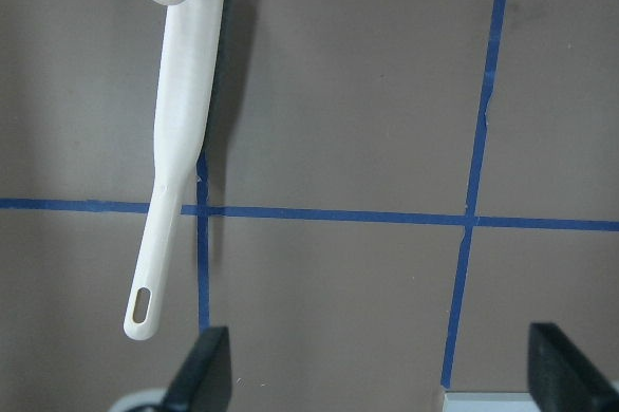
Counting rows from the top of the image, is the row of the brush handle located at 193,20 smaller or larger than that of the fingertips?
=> smaller
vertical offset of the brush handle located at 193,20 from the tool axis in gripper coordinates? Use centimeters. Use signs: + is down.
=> -13.9
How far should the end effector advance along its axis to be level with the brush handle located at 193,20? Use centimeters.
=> 20.5
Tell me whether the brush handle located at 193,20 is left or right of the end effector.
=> left
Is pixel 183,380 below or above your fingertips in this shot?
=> below
